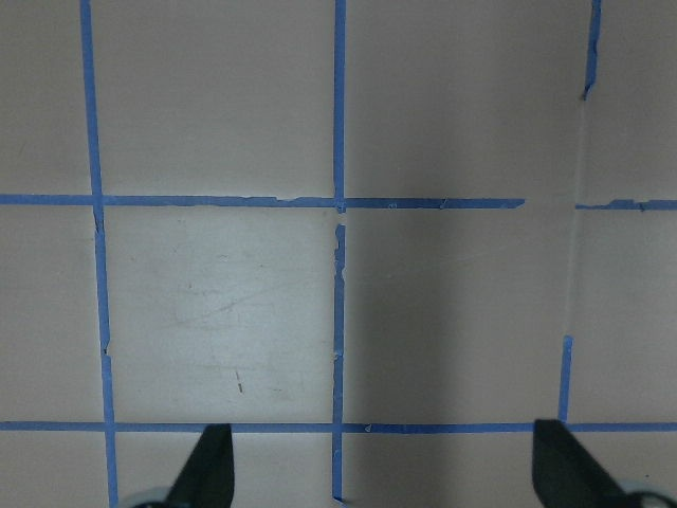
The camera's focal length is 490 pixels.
**Can you tell how far pixel (554, 141) is from the camera?
A) 107.0 centimeters
B) 22.2 centimeters
C) 234.8 centimeters
D) 48.7 centimeters**
D

**please estimate depth for pixel (351, 418)
A) 26.0 centimeters
B) 18.3 centimeters
C) 36.9 centimeters
D) 52.5 centimeters**
D

**How far apart, point to point, are pixel (246, 192) and pixel (548, 122)?
A) 15.4 centimeters
B) 21.7 centimeters
C) 30.7 centimeters**
C

**What's the camera depth reading for pixel (548, 122)?
A) 70.4 centimeters
B) 33.4 centimeters
C) 48.5 centimeters**
C

**Along the viewing direction, how far away is pixel (415, 266)?
A) 11.6 centimeters
B) 24.1 centimeters
C) 50.3 centimeters
D) 5.6 centimeters**
C

